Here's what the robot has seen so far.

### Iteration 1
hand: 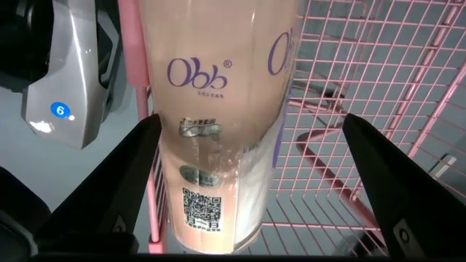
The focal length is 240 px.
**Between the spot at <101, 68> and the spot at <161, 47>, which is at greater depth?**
the spot at <101, 68>

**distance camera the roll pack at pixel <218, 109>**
11.9 centimetres

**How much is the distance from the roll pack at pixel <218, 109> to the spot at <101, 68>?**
66.1 centimetres


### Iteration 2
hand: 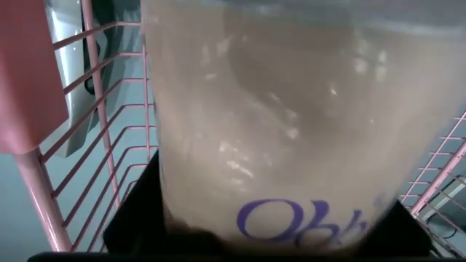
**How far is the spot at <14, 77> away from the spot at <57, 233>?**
7.7 centimetres

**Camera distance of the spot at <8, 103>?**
8.0 centimetres

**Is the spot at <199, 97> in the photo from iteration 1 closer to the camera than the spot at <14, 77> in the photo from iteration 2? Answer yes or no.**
no

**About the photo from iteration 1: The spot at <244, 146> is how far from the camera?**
13.4 centimetres

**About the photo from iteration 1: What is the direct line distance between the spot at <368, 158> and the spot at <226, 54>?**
7.6 centimetres

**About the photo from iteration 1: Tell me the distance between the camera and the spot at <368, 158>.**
10.1 centimetres

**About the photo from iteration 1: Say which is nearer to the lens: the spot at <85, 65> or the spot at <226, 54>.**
the spot at <226, 54>

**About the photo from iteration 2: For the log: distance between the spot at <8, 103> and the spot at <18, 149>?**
1.8 centimetres

